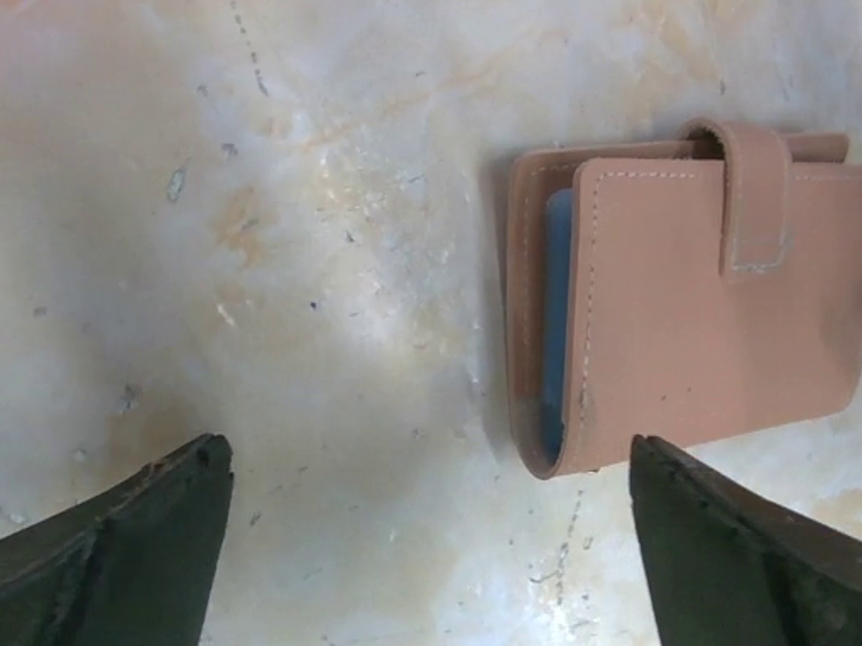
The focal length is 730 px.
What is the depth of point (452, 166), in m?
0.166
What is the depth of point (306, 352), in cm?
15.9
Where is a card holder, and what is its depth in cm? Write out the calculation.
Location: (727, 217)
Edges: (669, 140), (728, 435)
Apparent size = sqrt((728 - 669)^2 + (435 - 140)^2) = 301 px
Actual size ≈ 7.6 cm
Depth = focal length * actual size / apparent size = 730 * 7.6 / 301 = 18.4 cm
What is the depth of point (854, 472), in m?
0.240
